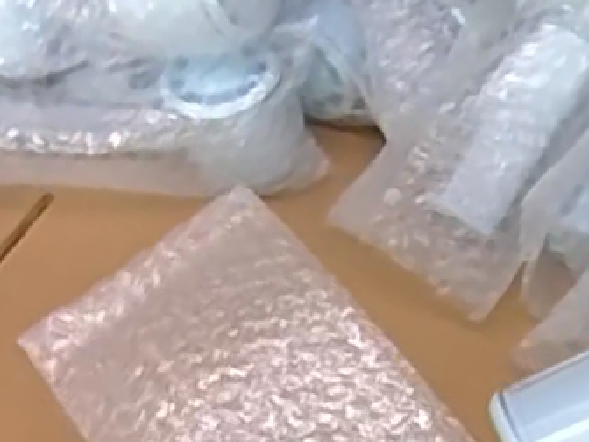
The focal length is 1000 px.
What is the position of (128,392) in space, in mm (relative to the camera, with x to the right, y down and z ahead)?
(-68, 71, 425)

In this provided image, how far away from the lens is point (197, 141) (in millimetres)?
481

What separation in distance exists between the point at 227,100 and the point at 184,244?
7.1cm

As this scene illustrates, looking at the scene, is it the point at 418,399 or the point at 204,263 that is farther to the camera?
the point at 204,263

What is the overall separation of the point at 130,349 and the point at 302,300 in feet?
0.249

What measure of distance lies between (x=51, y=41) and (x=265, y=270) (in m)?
0.149

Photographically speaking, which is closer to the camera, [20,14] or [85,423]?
[85,423]

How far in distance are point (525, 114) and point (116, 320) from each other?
0.197 metres

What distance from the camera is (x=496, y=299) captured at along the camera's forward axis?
431mm

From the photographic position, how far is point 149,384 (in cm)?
42.3

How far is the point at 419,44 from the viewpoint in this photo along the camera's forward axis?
482 mm

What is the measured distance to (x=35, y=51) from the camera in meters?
0.488

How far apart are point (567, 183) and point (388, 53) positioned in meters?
0.118

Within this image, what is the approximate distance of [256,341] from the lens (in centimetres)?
42.0

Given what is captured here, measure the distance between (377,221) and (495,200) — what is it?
5.2 centimetres

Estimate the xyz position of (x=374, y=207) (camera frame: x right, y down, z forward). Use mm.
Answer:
(35, -6, 435)

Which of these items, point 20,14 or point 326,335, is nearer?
point 326,335

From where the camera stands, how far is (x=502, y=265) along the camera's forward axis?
429mm

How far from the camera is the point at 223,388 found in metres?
0.412

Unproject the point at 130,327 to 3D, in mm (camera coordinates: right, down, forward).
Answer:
(-69, 46, 443)

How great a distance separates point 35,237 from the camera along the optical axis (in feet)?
1.701
